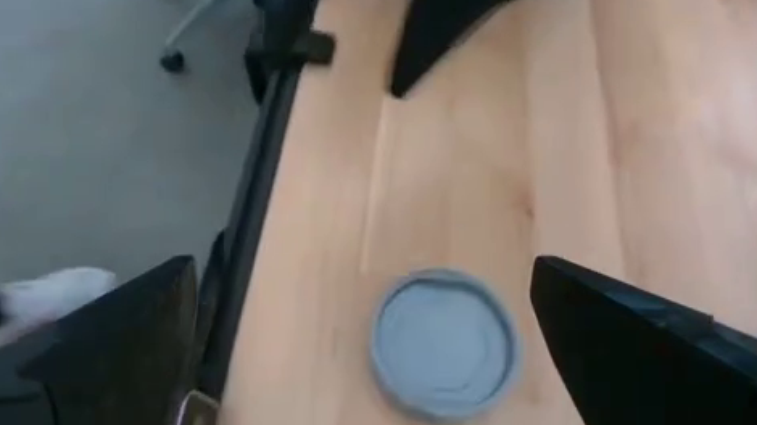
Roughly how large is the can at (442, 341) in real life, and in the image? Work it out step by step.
Actual size ≈ 6.4 cm
Endpoints: (442, 271), (442, 420)
Size in pixels = 420 - 271 = 149 px
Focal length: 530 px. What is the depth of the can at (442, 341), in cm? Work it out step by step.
Distance = focal length × actual size / size in pixels = 530 × 6.4 / 149 = 22.8 cm
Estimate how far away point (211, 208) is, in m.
1.259
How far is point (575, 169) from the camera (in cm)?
30.6
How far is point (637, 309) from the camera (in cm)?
7.8
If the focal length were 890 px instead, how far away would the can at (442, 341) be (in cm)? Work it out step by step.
Distance = focal length × actual size / size in pixels = 890 × 6.4 / 149 = 38.2 cm
